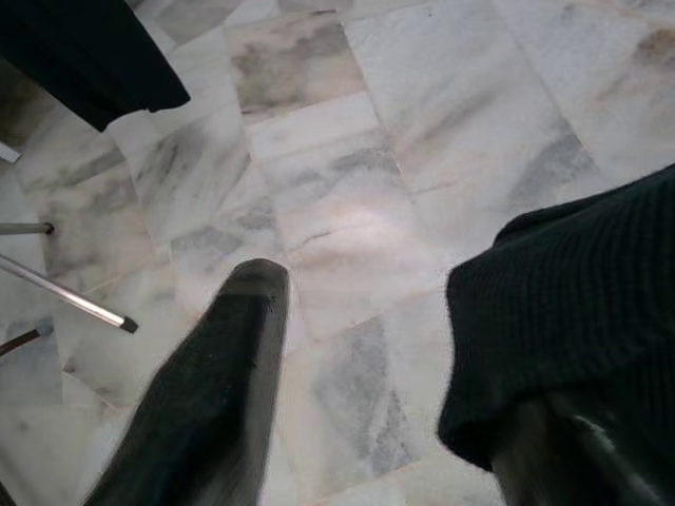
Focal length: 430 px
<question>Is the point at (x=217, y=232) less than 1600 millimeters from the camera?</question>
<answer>Yes.</answer>
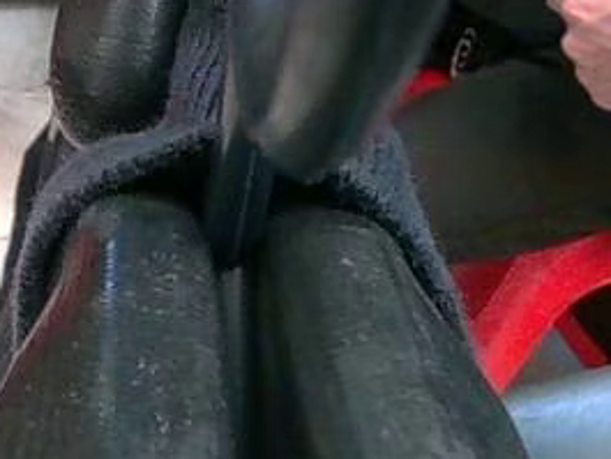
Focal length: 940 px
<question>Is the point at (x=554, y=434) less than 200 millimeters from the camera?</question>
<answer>No.</answer>
